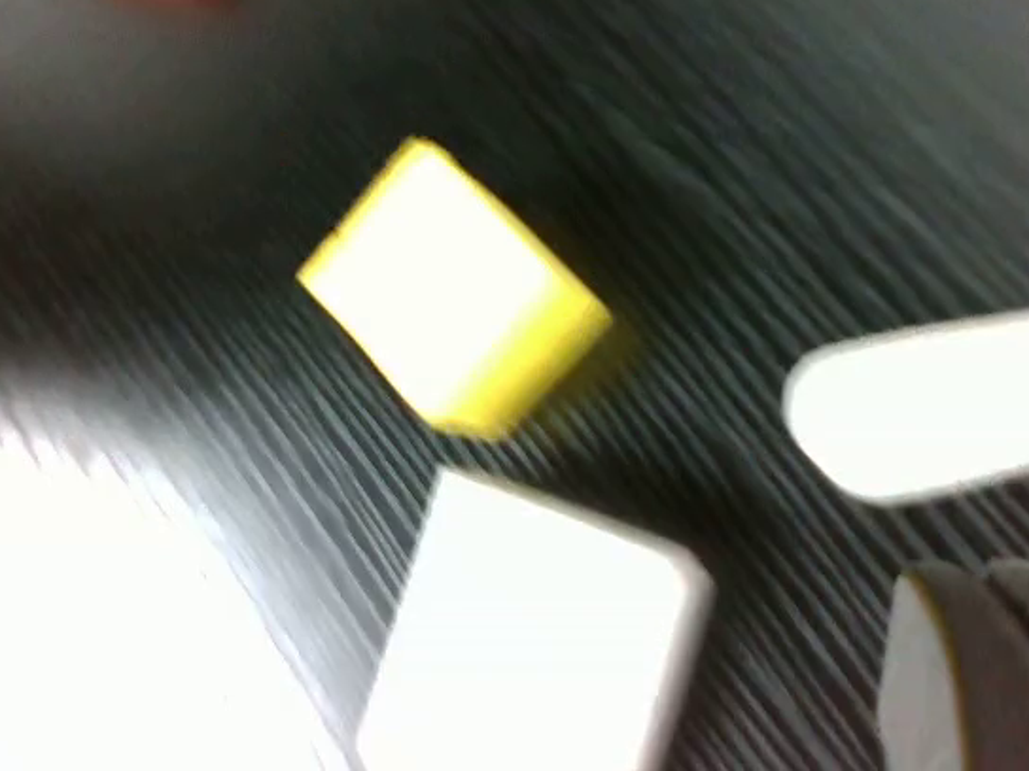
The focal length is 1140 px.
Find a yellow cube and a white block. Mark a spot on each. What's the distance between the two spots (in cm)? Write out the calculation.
Yellow cube: at (470, 316), depth ≈ 20.5 cm
White block: at (545, 637), depth ≈ 19.7 cm
Difference across the image ≈ 5.7 cm
Depth difference = 20.5 − 19.7 = 0.8 cm
Straight-line distance = √(difference across the image² + depth difference²) = √(5.7² + 0.8²) = 5.8 cm
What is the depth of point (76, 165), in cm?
27.7
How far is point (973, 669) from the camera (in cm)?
9.3
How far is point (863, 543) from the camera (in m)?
0.205
